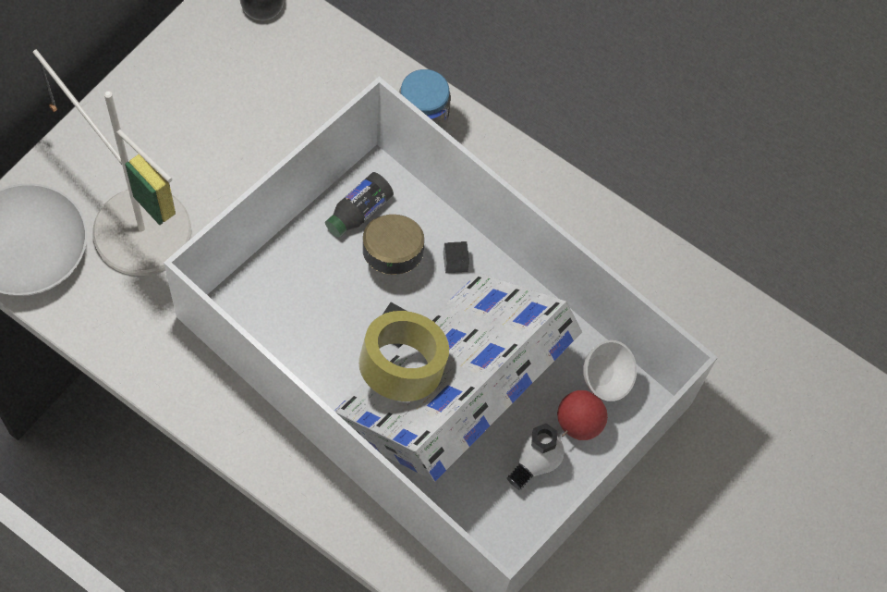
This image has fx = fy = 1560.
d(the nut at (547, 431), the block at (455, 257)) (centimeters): 29
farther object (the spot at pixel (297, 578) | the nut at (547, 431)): spot at pixel (297, 578)
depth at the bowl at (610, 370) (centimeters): 212
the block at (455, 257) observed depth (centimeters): 218
